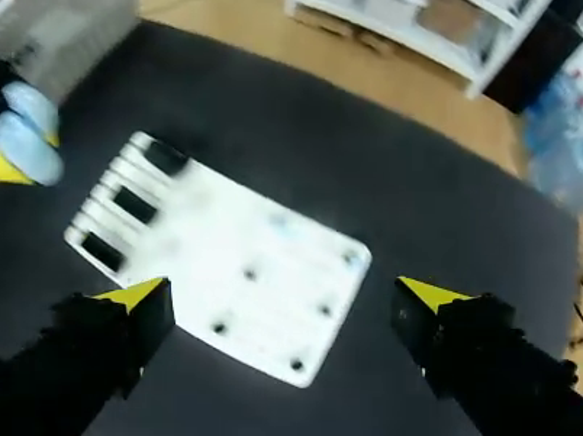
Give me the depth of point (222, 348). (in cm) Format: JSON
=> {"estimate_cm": 26.8}
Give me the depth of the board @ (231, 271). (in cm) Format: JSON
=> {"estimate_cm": 29.1}
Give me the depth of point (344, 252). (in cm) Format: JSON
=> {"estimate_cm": 30.9}
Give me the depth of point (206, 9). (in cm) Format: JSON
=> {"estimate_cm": 142.9}
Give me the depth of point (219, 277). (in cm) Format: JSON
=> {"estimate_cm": 28.8}
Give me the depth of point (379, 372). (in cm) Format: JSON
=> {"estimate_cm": 28.0}
